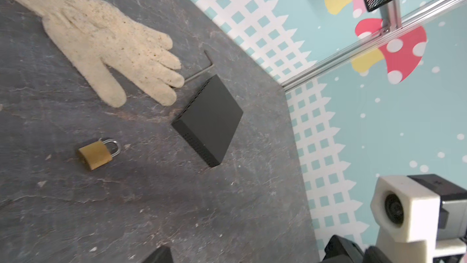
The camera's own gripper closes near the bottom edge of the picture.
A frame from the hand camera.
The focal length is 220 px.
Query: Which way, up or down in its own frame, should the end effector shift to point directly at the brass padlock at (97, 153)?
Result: down
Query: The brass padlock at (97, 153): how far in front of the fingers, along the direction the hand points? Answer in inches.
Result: 5.9
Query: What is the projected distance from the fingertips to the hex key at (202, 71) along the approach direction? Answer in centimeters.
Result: 40.7
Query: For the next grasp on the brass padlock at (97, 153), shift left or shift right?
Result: left
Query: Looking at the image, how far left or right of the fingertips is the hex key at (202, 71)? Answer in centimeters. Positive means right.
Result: -12.7
